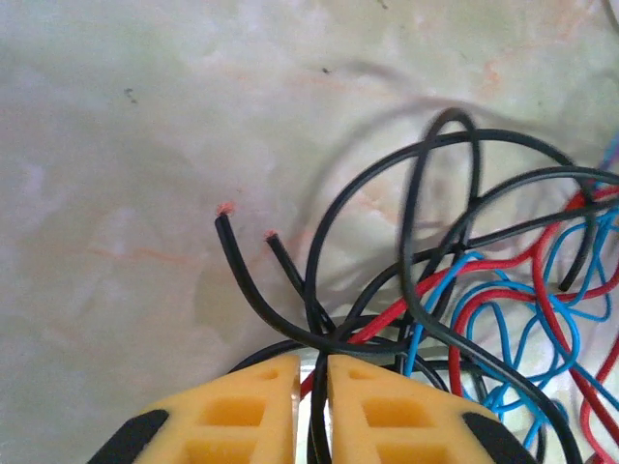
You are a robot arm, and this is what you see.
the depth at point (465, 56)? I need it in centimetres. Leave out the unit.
12.9

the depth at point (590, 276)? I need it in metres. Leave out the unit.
0.157

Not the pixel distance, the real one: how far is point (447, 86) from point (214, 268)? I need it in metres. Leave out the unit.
0.096

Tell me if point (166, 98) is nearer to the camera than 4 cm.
no

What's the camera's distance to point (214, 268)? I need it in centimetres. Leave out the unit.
10.0

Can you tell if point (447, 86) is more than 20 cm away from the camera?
no

